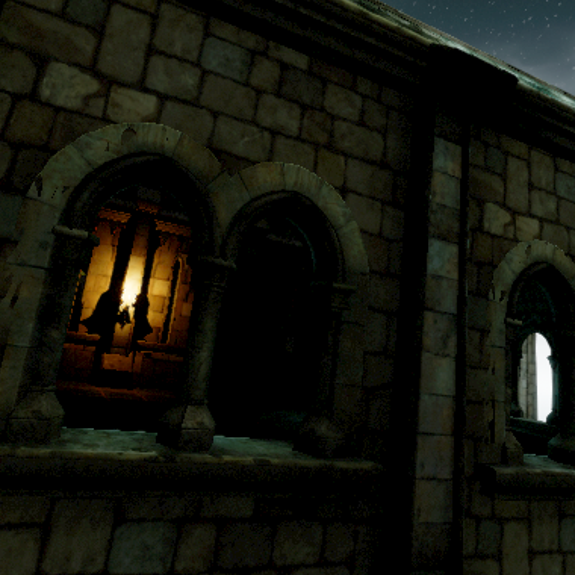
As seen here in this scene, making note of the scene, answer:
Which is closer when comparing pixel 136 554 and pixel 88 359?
pixel 136 554

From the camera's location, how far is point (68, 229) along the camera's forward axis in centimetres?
280

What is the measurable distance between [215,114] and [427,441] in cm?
286

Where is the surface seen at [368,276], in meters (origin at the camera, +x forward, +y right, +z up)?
(3.84, 0.62, 0.10)

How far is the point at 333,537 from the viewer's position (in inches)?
141

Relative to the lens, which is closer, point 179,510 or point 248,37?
point 179,510

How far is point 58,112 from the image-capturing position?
9.25 ft

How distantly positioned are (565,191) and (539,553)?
3.32 meters

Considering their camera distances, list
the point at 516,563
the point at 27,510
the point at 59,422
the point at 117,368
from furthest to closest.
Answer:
the point at 117,368, the point at 516,563, the point at 59,422, the point at 27,510

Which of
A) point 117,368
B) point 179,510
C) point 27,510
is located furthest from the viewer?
point 117,368

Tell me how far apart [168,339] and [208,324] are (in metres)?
12.2

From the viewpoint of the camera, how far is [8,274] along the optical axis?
8.76 feet

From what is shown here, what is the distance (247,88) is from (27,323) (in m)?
2.17

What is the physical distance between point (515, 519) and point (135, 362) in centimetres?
1191

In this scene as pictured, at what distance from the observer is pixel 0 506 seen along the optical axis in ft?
8.66

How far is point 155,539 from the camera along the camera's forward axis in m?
3.02

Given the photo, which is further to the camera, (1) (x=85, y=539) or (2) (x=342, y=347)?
(2) (x=342, y=347)

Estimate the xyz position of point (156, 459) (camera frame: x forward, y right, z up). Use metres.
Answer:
(2.85, -0.75, -0.96)

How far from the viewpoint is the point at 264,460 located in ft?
10.4

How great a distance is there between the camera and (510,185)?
4.70 metres

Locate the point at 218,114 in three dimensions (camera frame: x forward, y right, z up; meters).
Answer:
(3.32, -0.50, 1.25)

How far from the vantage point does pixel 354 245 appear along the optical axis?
12.4ft

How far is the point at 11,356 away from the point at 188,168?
61.2 inches
